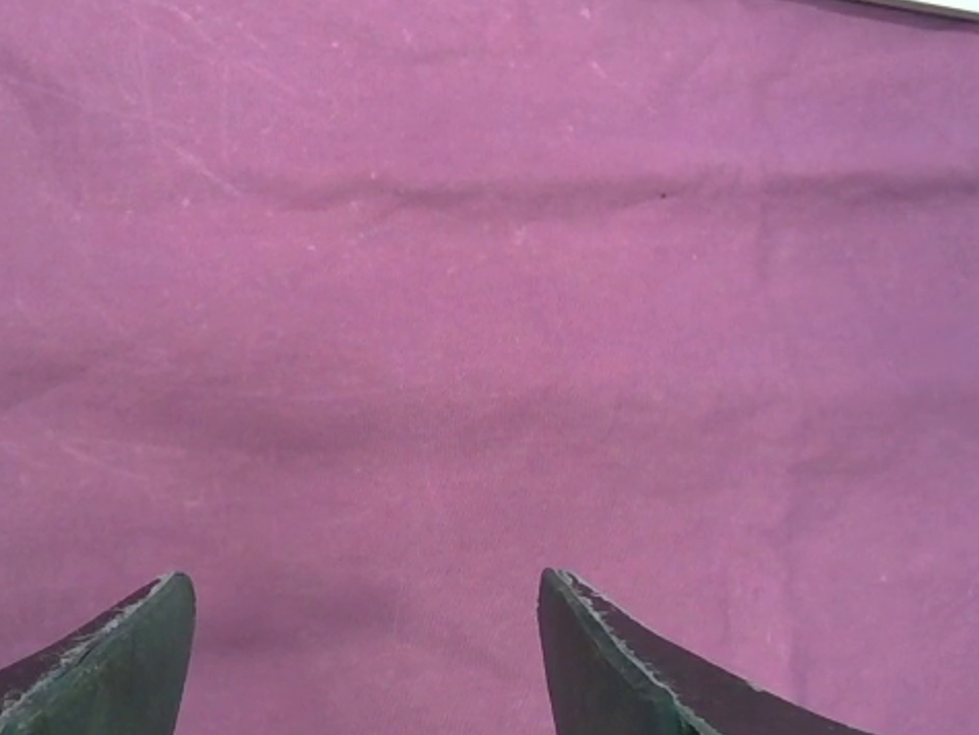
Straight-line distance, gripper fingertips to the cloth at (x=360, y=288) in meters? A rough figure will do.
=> 0.11 m
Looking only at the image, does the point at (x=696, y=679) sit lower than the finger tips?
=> yes
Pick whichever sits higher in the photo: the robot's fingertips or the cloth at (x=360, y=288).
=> the cloth at (x=360, y=288)
